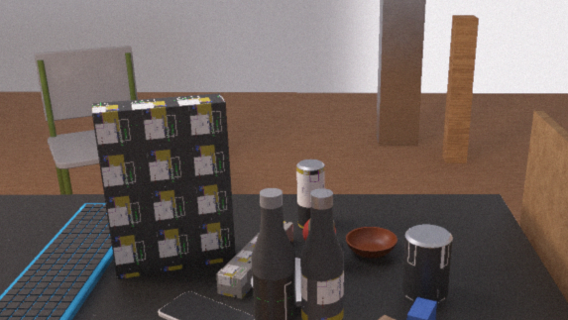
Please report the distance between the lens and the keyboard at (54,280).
105.0 cm

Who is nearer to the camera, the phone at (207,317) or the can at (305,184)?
The phone

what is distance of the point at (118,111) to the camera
98.3 cm

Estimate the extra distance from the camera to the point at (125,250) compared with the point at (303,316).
19.2 cm

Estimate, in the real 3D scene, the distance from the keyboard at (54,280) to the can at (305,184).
46.0 cm

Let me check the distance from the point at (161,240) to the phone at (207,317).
18.6 cm

